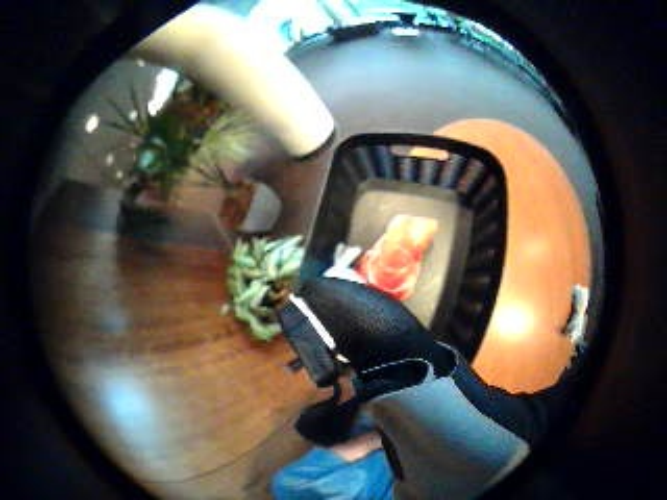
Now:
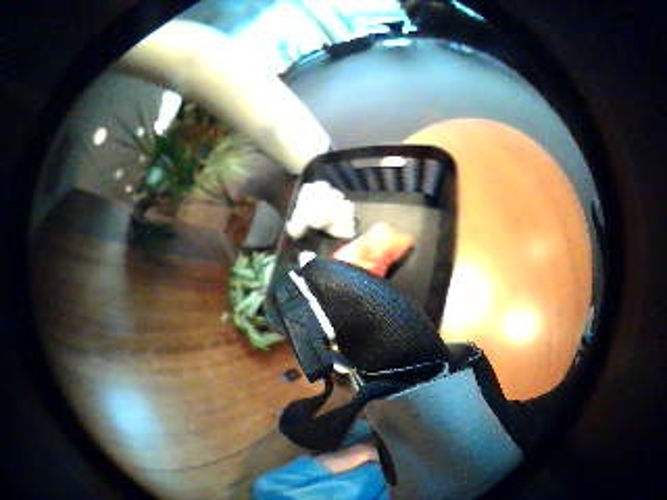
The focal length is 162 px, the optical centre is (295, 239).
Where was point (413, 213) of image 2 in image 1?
[445, 210]
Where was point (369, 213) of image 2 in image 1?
[397, 205]
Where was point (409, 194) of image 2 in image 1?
[441, 190]
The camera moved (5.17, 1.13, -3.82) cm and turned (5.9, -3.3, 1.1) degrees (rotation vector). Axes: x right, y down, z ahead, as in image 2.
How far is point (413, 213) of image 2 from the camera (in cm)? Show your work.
In image 1: (445, 210)
Lens distortion: too large to triangulate
Depth by eye ≈ 23.8 cm
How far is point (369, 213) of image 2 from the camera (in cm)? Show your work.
In image 1: (397, 205)
Lens distortion: too large to triangulate
Depth by eye ≈ 28.3 cm
